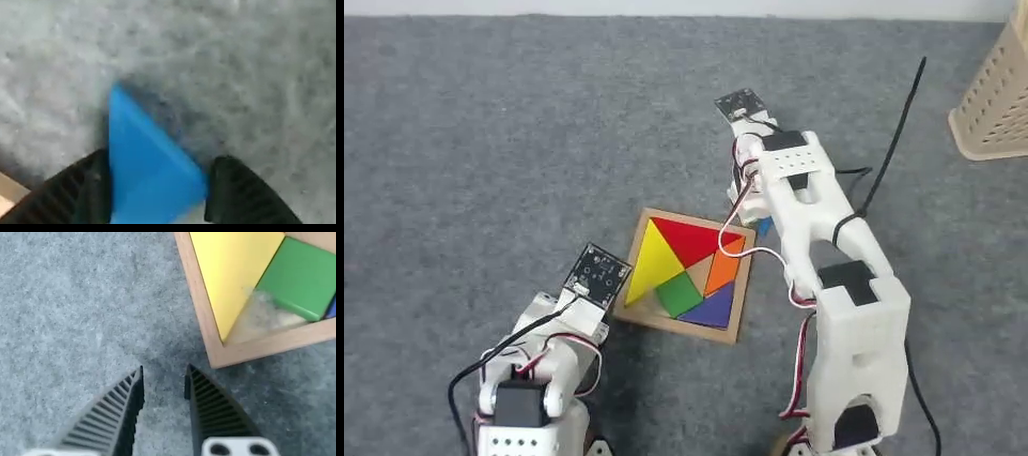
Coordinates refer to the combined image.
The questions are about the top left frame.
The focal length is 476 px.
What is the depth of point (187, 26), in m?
0.11
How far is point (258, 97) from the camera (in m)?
0.12
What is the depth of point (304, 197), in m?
0.12
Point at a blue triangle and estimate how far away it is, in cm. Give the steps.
Pixel: (146, 177)
Opposite edges: (111, 177), (204, 177)
Size in pixels = 204 − 111 = 93 px
True size ≈ 2.3 cm
Distance = focal length × true size ÷ size in pixels = 476 × 2.3 ÷ 93 = 11.8 cm
